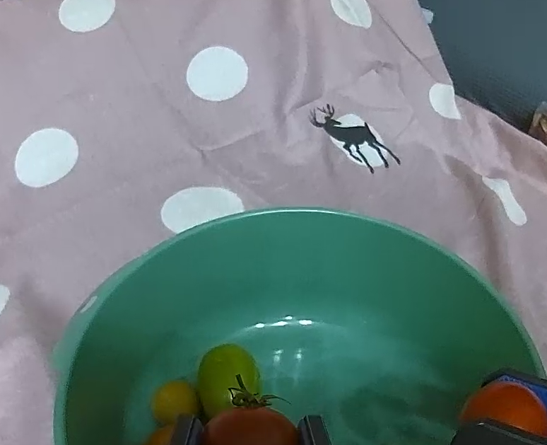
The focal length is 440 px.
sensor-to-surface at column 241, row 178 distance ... 0.394 m
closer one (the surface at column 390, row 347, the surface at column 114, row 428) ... the surface at column 114, row 428
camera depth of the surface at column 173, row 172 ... 0.396 m
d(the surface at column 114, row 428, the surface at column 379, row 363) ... 0.152 m
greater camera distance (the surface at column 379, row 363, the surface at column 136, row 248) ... the surface at column 136, row 248
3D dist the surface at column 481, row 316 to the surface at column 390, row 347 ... 0.065 m
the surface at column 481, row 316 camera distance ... 0.195 m
